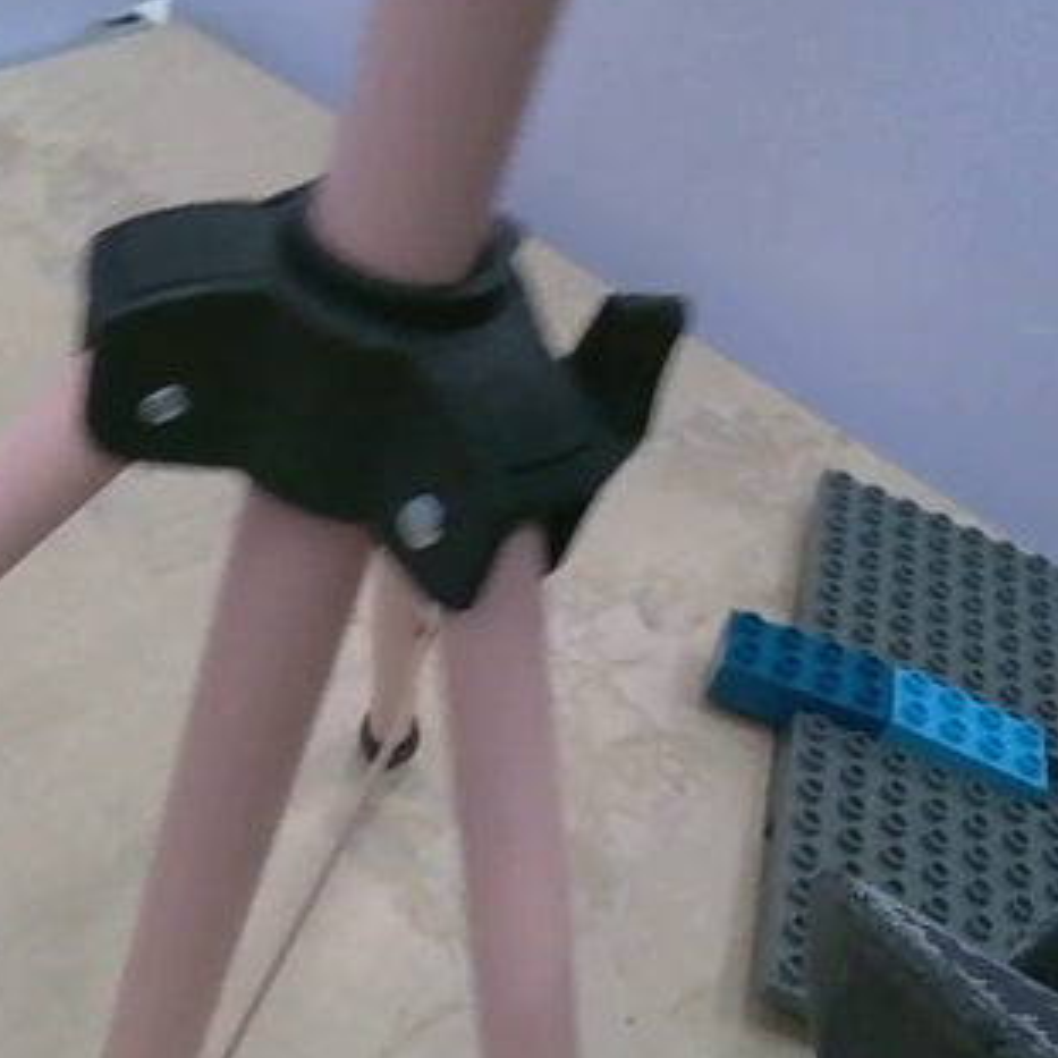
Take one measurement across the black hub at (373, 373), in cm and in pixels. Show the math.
Real size ≈ 6.2 cm
Edges: (90, 249), (608, 476)
Apparent size = sqrt((608 - 90)^2 + (476 - 249)^2) = 566 px
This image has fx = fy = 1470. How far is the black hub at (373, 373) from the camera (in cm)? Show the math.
Depth = focal length * real size / apparent size = 1470 * 6.2 / 566 = 16.1 cm
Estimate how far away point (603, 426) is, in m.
0.166
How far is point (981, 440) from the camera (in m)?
0.707
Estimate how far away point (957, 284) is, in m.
0.677
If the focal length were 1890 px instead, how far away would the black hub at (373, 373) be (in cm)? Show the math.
Depth = focal length * real size / apparent size = 1890 * 6.2 / 566 = 20.7 cm
